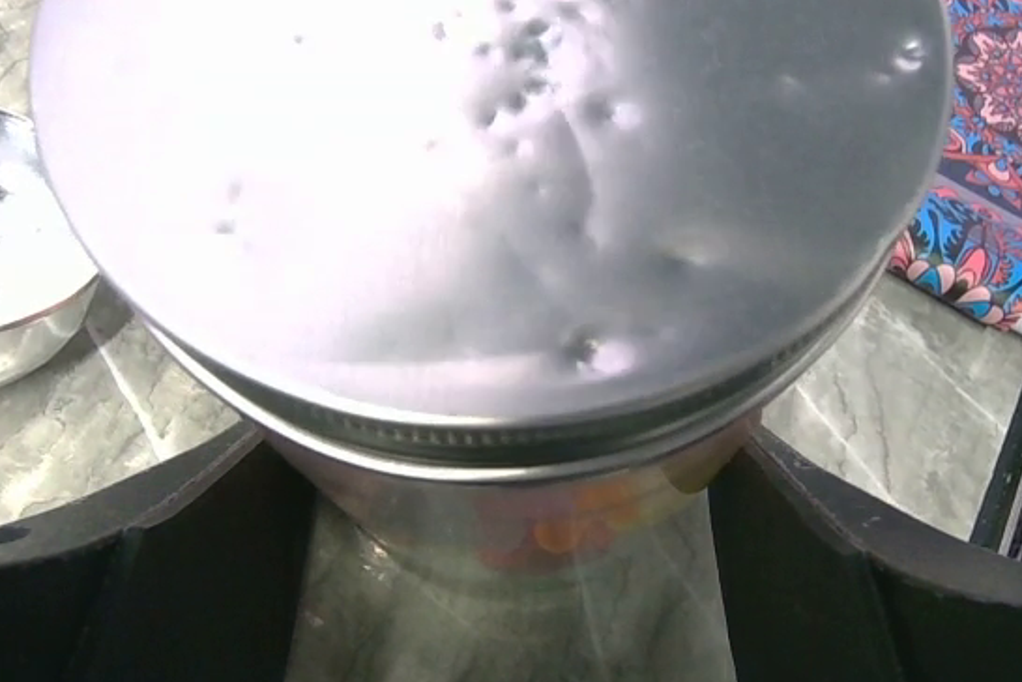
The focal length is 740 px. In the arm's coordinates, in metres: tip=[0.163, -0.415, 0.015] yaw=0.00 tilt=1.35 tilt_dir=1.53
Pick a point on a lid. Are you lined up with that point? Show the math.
Lid: pixel (476, 150)
Spot straight below the gripper: (522, 415)
Gap right in the image: about -0.014 m
Gap up in the image: about -0.010 m, ignoring height (the point only appears above the landing spot because of the viewpoint)
Image right, in the arm's axes = (cos(yaw), sin(yaw)) = (cos(0.00), sin(0.00)) = (1.000, 0.000)
Image up, in the arm's axes = (-sin(yaw), cos(yaw)) = (0.000, 1.000)
Move = gap right * image right + gap up * image up = -0.014 * (1.000, 0.000) + (-0.010) * (0.000, 1.000) = (-0.014, -0.010) m
Target = tip + move = (0.163, -0.415) + (-0.014, -0.010) = (0.149, -0.425) m
Distance to move = sqrt((-0.014)^2 + (-0.010)^2) = 0.017 m
Lined up (within 0.02 m)? 0.017 < 0.02, so yes
